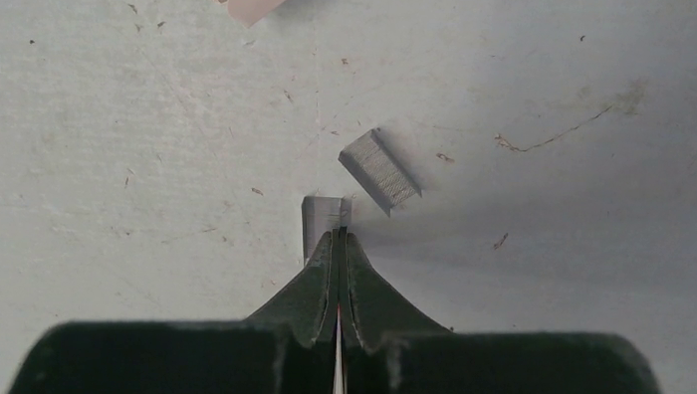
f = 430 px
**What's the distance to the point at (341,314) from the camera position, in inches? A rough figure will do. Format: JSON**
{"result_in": 3}

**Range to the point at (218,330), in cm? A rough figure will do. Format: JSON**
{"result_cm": 3}

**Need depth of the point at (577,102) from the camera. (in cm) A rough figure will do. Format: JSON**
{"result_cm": 12}

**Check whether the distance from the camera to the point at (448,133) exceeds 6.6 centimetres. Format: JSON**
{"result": true}

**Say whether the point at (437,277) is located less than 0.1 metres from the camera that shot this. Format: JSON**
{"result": false}

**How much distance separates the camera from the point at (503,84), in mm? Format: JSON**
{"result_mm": 120}

